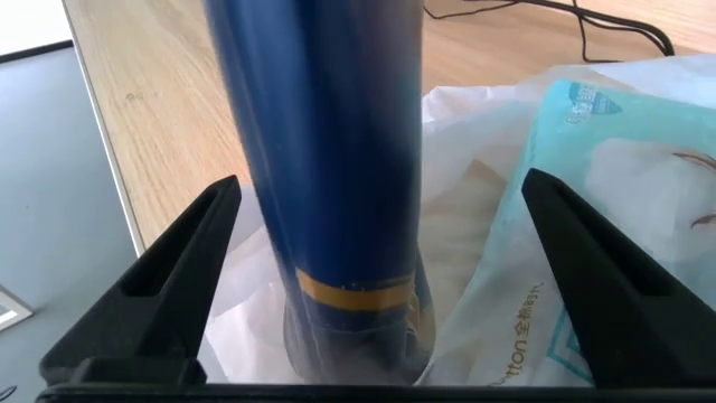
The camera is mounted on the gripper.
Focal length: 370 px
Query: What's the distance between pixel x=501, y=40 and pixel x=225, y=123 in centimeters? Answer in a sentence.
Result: Measured point to point, pixel x=501, y=40 and pixel x=225, y=123 are 27.9 centimetres apart.
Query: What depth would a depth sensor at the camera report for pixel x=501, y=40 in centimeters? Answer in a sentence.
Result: The camera is separated from pixel x=501, y=40 by 36.6 centimetres.
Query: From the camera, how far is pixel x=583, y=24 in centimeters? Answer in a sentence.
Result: Measured from the camera, pixel x=583, y=24 is 38.3 centimetres away.
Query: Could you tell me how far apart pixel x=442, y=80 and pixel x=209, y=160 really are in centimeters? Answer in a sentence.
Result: The estimated distance from pixel x=209, y=160 to pixel x=442, y=80 is 20.1 centimetres.
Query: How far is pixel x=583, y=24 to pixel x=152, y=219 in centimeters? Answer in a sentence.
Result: The 3D distance between pixel x=583, y=24 and pixel x=152, y=219 comes to 44.1 centimetres.
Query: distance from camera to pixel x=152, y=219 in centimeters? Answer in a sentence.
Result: Seen from the camera, pixel x=152, y=219 lies at a depth of 21.6 centimetres.
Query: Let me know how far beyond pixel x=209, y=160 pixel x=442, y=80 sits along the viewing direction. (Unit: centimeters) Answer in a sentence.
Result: Depth-wise, pixel x=442, y=80 exceeds pixel x=209, y=160 by 6.4 centimetres.
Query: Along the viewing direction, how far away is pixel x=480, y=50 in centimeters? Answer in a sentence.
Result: From the look of it, pixel x=480, y=50 is 35.3 centimetres from the camera.
